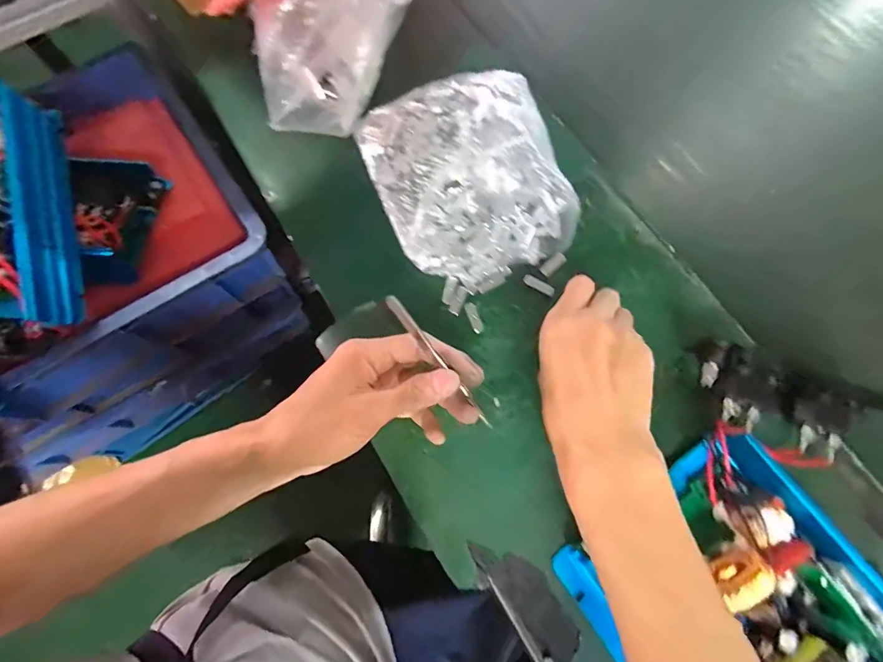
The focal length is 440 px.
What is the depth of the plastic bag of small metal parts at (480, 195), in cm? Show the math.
Edge pixels: (412, 89), (498, 286)
Actual span ≈ 19.3 cm
Span in pixels = √((498 − 412)² + (286 − 89)²) = 215 px
Depth = focal length × actual span ÷ span in pixels = 440 × 19.3 ÷ 215 = 39.5 cm
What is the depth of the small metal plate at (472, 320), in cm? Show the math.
Edge pixels: (468, 302), (479, 334)
Actual span ≈ 2.9 cm
Span in pixels = √((479 − 468)² + (334 − 302)²) = 34 px
Depth = focal length × actual span ÷ span in pixels = 440 × 2.9 ÷ 34 = 37.5 cm
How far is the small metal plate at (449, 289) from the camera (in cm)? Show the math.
Edge pixels: (453, 277), (445, 304)
Actual span ≈ 2.4 cm
Span in pixels = √((453 − 445)² + (304 − 277)²) = 28 px
Depth = focal length × actual span ÷ span in pixels = 440 × 2.4 ÷ 28 = 37.7 cm
